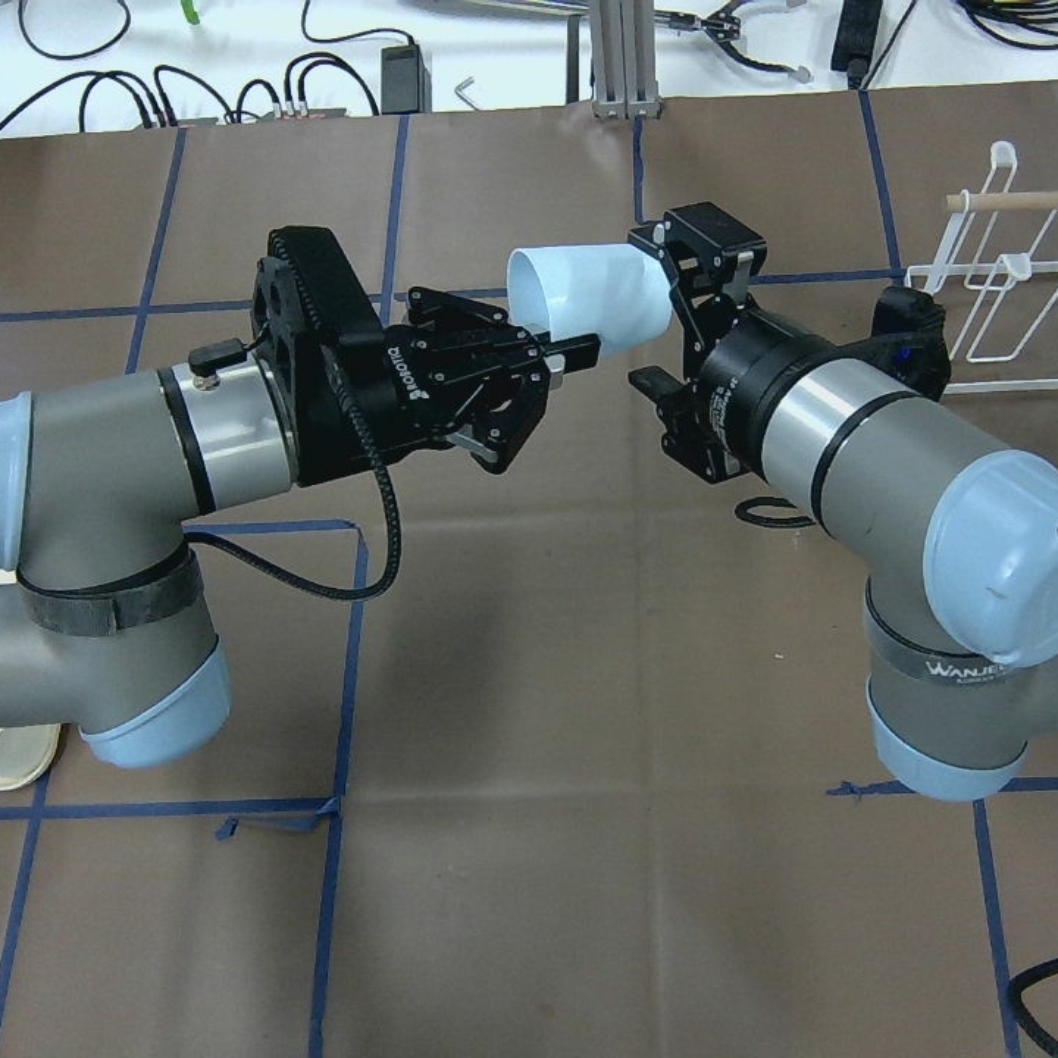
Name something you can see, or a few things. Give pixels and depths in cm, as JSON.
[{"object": "aluminium frame post", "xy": [625, 88], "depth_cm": 103.7}, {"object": "black power adapter", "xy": [406, 91], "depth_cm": 118.9}]
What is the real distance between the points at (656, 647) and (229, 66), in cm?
92.3
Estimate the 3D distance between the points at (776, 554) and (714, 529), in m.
0.056
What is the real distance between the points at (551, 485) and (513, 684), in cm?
18.0
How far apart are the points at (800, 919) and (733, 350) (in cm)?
44.6
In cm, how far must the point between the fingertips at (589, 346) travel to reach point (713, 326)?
9.0
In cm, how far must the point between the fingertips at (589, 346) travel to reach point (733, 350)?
12.2
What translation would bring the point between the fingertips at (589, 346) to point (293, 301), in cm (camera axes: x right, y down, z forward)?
-13.0, 0.5, -14.0
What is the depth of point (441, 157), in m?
1.066
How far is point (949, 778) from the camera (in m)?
0.492
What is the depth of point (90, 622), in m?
0.487
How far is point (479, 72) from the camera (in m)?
1.221
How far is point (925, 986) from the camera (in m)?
0.722
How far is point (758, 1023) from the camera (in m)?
0.716
